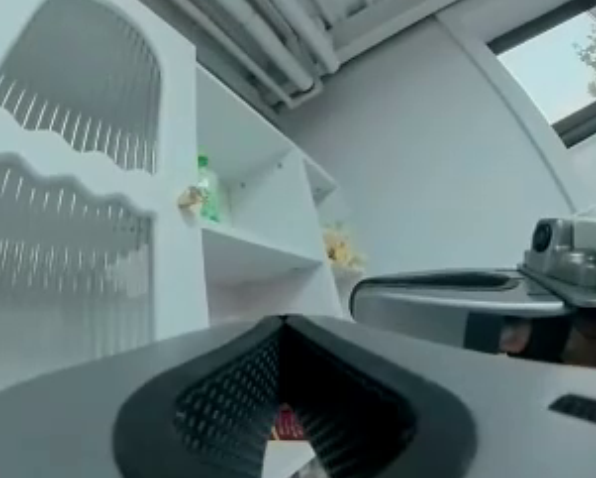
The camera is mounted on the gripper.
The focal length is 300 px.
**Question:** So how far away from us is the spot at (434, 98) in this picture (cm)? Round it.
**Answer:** 117

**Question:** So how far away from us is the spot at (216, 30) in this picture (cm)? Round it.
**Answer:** 92

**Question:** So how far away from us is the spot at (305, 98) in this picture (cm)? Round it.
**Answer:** 135

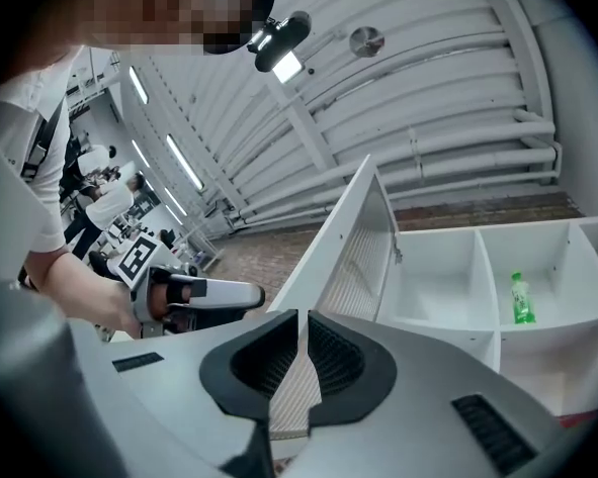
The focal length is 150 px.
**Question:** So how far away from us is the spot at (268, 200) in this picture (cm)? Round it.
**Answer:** 172

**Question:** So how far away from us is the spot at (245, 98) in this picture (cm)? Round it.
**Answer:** 129

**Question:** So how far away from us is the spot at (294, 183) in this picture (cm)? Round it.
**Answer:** 185

